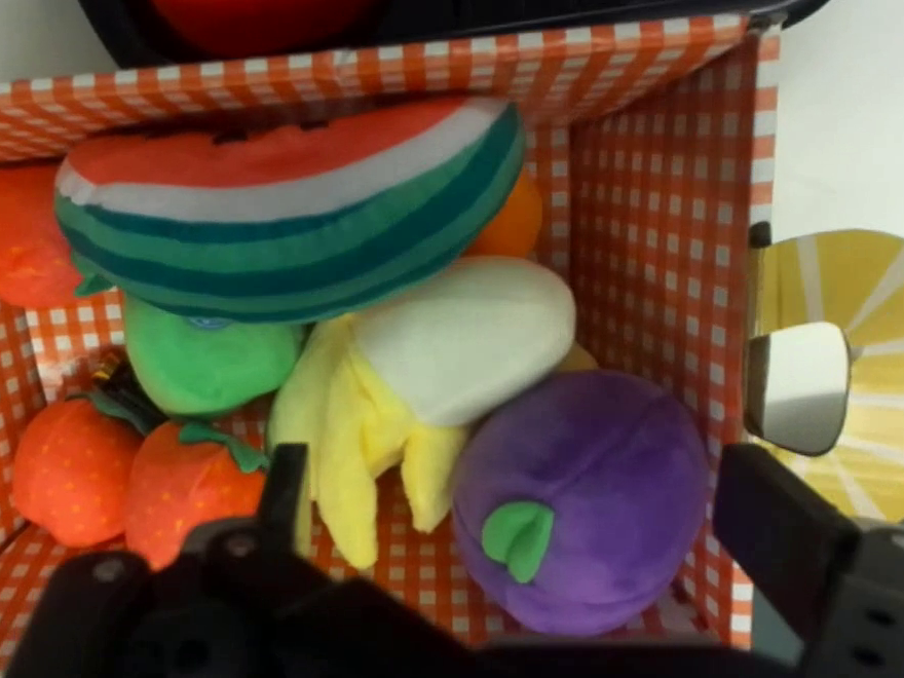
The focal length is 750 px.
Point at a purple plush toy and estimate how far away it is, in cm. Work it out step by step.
Pixel: (581, 465)
Edges: (496, 600), (669, 394)
Size in pixels = sqrt((669 - 496)^2 + (600 - 394)^2) = 269 px
True size ≈ 7.5 cm
Depth = focal length * true size / size in pixels = 750 * 7.5 / 269 = 20.9 cm
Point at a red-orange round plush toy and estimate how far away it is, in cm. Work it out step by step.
Pixel: (15, 239)
Edges: (3, 168), (33, 307)
Size in pixels = sqrt((33 - 3)^2 + (307 - 168)^2) = 142 px
True size ≈ 4.6 cm
Depth = focal length * true size / size in pixels = 750 * 4.6 / 142 = 24.3 cm
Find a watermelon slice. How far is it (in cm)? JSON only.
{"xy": [271, 227], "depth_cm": 18.0}
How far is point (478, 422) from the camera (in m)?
0.231
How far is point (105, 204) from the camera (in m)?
0.194
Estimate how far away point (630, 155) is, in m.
0.225
